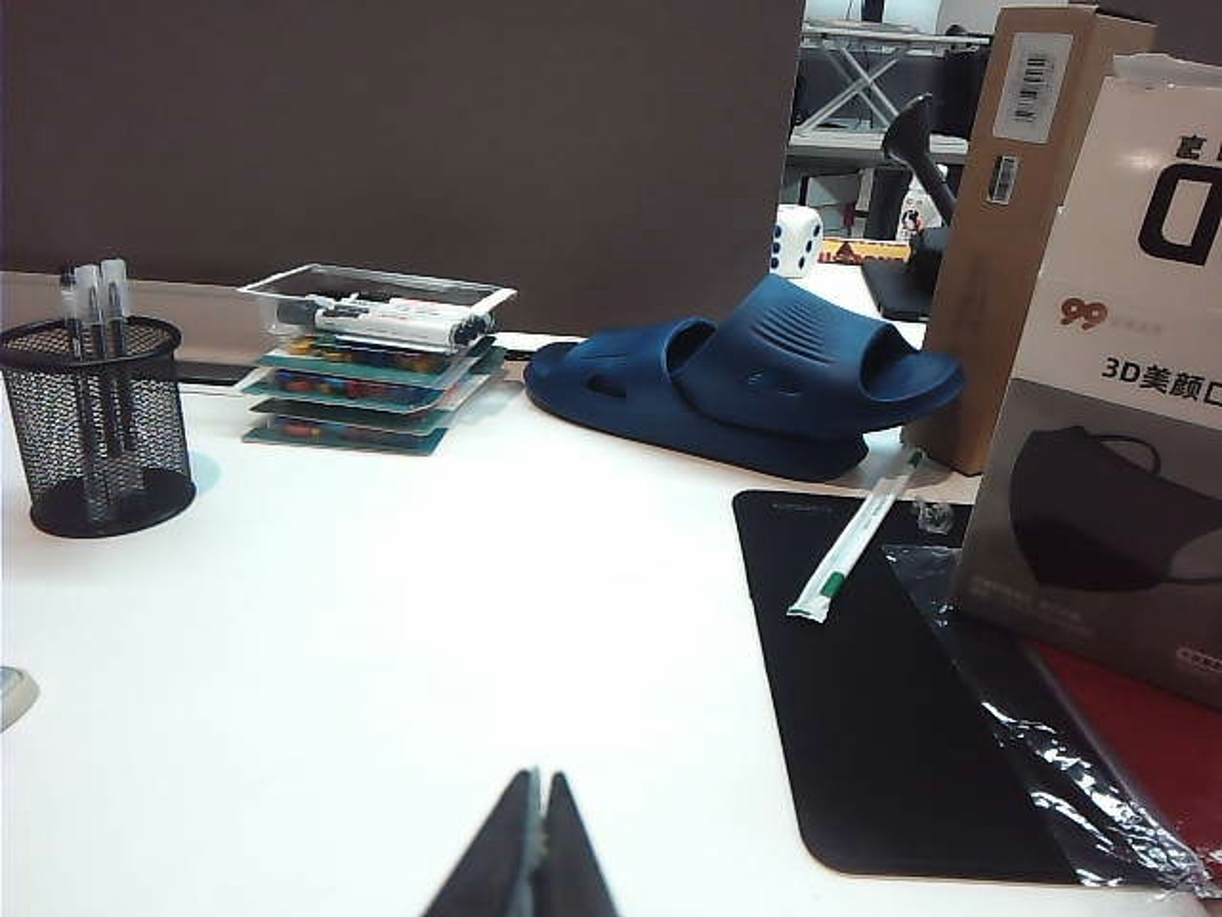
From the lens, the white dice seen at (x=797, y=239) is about 1150 mm away.
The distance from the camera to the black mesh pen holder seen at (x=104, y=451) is 457 mm.
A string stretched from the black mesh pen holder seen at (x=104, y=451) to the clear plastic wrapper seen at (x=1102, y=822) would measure 488 mm.
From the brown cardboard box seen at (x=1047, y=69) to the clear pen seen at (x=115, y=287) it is 557 mm.
